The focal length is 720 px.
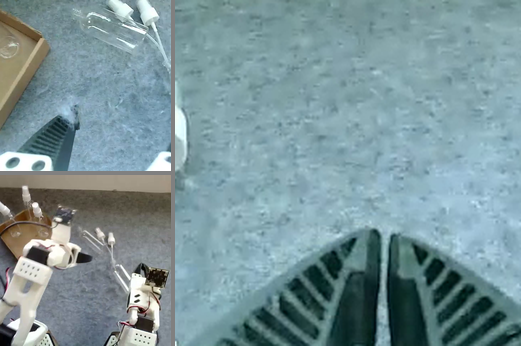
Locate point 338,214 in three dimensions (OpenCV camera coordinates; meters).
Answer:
(-0.003, 0.014, 0.248)

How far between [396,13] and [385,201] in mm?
109

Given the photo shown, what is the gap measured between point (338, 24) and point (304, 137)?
0.07 m

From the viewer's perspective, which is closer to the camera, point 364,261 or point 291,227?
point 364,261

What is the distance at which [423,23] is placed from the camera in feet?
1.04

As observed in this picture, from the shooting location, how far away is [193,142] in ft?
0.89

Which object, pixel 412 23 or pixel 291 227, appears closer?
pixel 291 227

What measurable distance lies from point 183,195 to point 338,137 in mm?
58

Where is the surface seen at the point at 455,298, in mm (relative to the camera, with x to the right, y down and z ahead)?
(16, 19, 111)

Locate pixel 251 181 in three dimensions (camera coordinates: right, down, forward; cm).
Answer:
(-3.3, 0.3, 25.8)

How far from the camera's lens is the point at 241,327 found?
105 mm

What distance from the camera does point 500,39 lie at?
310 mm

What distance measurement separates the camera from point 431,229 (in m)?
0.24

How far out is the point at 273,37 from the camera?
12.26 inches

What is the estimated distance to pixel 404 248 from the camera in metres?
0.12

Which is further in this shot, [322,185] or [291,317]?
[322,185]

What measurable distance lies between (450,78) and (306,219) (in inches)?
3.57

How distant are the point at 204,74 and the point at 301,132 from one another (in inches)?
2.02

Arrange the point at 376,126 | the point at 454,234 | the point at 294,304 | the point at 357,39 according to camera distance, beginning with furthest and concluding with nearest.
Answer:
the point at 357,39, the point at 376,126, the point at 454,234, the point at 294,304

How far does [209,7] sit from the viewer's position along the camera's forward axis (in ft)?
1.07

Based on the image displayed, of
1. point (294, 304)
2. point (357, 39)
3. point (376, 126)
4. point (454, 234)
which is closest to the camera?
point (294, 304)

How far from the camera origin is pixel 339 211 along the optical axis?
249 mm
